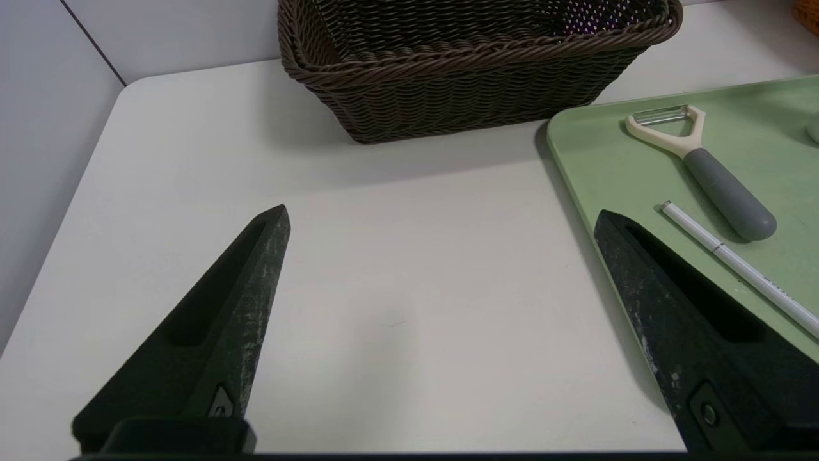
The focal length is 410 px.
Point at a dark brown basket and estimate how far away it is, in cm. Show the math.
Pixel: (474, 77)
Endpoints: (286, 72), (622, 72)
Size in the image = 622 - 286 = 336 px
Physical size: about 26.6 cm
Depth = focal length * physical size / size in the image = 410 * 26.6 / 336 = 32.5 cm
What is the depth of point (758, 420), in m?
0.064
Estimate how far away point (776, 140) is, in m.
0.348
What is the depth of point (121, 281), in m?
0.313
